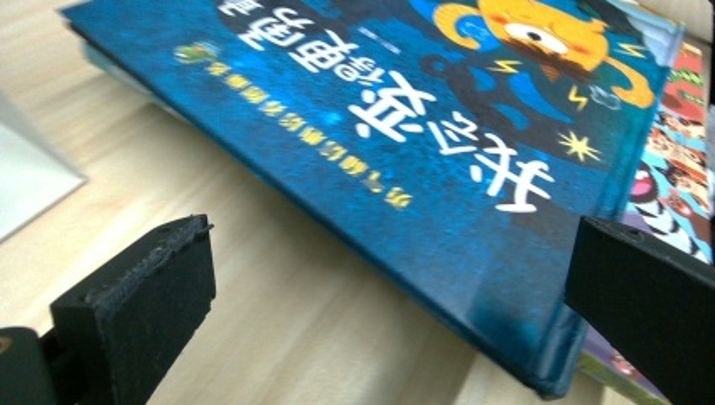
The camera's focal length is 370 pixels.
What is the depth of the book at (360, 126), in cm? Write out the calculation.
True span: about 21.6 cm
Edge pixels: (84, 38), (622, 211)
Apparent span = sqrt((622 - 84)^2 + (211 - 38)^2) = 565 px
Distance = focal length * true span / apparent span = 370 * 21.6 / 565 = 14.1 cm
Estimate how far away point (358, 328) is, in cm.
14.1
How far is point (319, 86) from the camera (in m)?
0.149
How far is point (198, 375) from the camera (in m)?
0.123
